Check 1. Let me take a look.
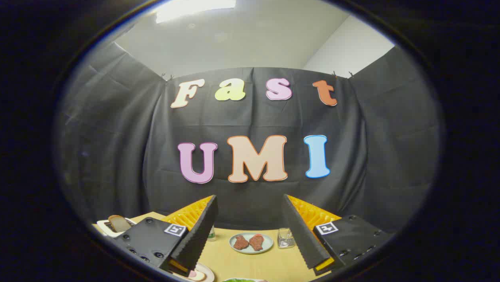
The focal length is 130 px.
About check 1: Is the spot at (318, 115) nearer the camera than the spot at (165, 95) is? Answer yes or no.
yes
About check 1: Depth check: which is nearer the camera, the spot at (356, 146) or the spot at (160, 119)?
the spot at (356, 146)
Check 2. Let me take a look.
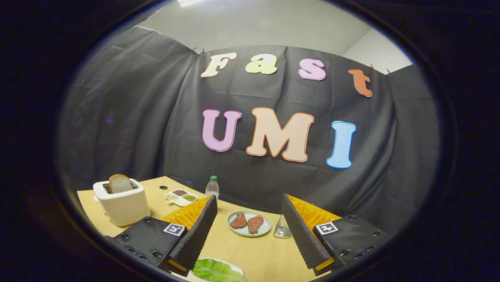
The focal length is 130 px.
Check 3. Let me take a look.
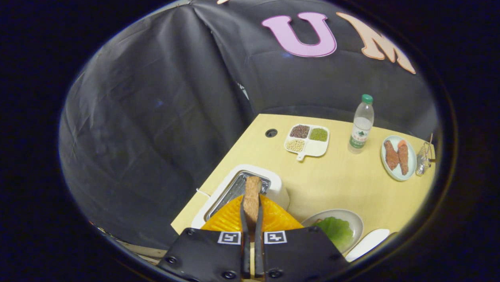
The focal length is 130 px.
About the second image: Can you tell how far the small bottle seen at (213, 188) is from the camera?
524mm
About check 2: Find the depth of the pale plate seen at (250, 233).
408mm
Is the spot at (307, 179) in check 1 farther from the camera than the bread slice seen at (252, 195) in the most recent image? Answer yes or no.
yes
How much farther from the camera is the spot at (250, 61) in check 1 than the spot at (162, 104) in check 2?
891mm
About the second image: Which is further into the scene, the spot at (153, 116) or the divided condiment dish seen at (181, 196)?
the spot at (153, 116)
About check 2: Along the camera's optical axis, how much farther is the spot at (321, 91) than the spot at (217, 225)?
201mm
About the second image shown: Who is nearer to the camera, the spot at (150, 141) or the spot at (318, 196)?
the spot at (318, 196)
